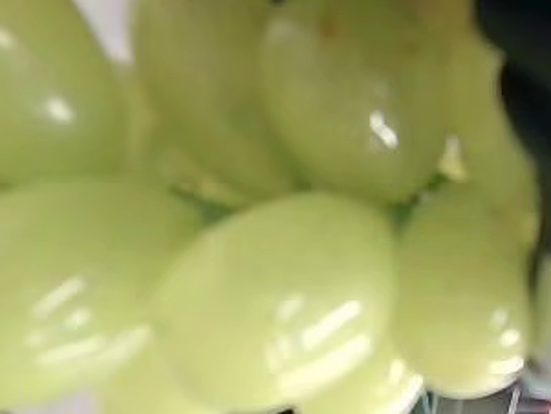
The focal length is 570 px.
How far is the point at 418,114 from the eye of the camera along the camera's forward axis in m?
0.080

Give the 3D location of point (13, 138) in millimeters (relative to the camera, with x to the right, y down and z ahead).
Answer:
(-33, -8, 84)

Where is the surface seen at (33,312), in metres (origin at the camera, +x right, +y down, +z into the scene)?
(-0.028, 0.013, 0.072)

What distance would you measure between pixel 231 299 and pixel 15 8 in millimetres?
45

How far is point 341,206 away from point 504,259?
2.5 cm

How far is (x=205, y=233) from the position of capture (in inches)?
3.29

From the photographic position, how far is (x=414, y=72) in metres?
0.080

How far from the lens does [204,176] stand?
97mm

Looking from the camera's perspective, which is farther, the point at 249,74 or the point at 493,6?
the point at 249,74

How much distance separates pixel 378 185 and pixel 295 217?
14 millimetres

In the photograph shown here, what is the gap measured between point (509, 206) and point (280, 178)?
3.6 cm

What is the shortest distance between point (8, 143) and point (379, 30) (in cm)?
5.1

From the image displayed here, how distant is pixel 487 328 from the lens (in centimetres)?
7.9

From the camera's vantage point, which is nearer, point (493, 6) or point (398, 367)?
point (493, 6)

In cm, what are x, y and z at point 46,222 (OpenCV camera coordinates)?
(-2.7, 0.2, 7.6)

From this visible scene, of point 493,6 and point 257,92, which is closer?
point 493,6

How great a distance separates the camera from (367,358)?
8.6 cm

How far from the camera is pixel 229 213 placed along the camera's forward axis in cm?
9.6

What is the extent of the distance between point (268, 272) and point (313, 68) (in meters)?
0.028

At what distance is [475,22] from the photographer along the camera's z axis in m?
0.071

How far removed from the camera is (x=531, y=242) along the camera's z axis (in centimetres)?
8.2
